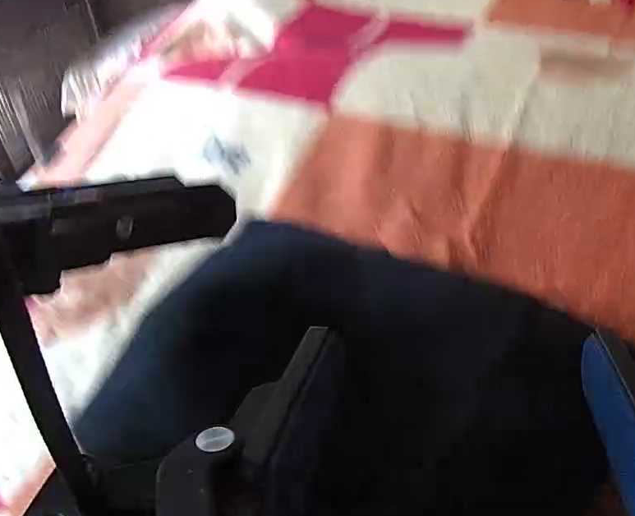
### Can you tell me which is farther away, the point at (450,0) or the point at (398,209)?
the point at (450,0)

### Tell me how far it is between the point at (25,131) and the point at (419,125). (in millimetres)
1700 mm

### camera to the point at (25,131) distance pls
(in millimetres)
1544 mm

### Depth of the point at (125,48) from the viewer? (in millimetres)
1316 mm

### Along the viewing direction, how far away is the point at (618,402)? (in millimetres)
79 mm

